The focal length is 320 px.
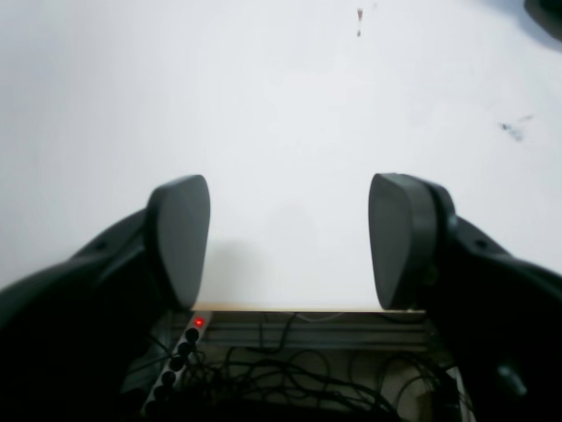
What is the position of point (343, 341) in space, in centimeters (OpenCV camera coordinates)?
(16.7, 34.9, 83.9)

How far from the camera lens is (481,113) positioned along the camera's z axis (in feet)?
0.570

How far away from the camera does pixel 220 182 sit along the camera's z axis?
0.696ft

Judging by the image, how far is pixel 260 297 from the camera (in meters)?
0.186

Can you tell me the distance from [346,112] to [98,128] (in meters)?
0.194

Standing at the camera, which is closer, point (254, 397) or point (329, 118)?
point (329, 118)

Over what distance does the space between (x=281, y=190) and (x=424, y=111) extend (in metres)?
0.097

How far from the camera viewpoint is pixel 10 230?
0.258m

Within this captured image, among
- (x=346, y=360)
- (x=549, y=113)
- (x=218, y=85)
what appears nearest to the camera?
(x=549, y=113)

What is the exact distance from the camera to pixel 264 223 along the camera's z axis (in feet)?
0.645

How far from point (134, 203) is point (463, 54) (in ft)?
0.767

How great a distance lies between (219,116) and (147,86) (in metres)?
0.073

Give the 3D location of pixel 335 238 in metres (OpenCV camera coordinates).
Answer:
(0.031, 0.016, 0.182)

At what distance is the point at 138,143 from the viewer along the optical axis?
0.790 ft

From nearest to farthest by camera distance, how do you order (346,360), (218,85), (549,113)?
(549,113) → (218,85) → (346,360)

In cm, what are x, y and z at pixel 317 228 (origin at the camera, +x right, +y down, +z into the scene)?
(2.2, 1.1, 18.6)

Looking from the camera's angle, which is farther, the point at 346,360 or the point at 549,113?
the point at 346,360

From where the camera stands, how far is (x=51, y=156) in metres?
0.264

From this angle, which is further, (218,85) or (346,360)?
(346,360)

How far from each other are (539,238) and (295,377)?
83.1 cm

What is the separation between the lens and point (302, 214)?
191 mm

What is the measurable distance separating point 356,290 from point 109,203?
0.601ft

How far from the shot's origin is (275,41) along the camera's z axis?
22.7 centimetres
